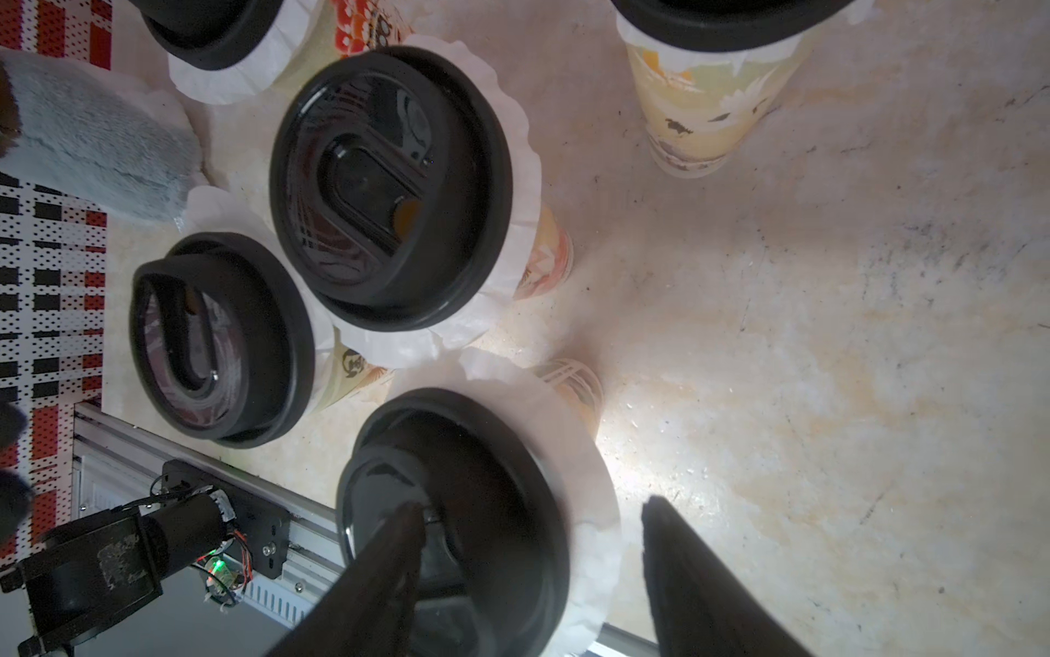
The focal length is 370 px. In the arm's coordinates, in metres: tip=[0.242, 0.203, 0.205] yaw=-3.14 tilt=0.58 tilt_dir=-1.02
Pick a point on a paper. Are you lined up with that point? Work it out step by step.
Paper: at (598, 512)
Where the gripper would land: (550, 502)
Offset right in the image ≈ 0.013 m
Offset up in the image ≈ -0.004 m
Image right, in the arm's axes = (cos(yaw), sin(yaw)) = (cos(-3.14), sin(-3.14)) = (-1.000, -0.002)
Image up, in the arm's axes = (-sin(yaw), cos(yaw)) = (0.002, -1.000)
Move = offset right × image right + offset up × image up = 0.013 × (-1.000, -0.002) + (-0.004) × (0.002, -1.000) = (-0.013, 0.004) m
Target = tip + move = (0.242, 0.203) + (-0.013, 0.004) = (0.229, 0.207) m
Length of the move = √((-0.013)² + 0.004²) = 0.014 m
Lined up (within 0.02 m)? 0.014 < 0.02, so yes
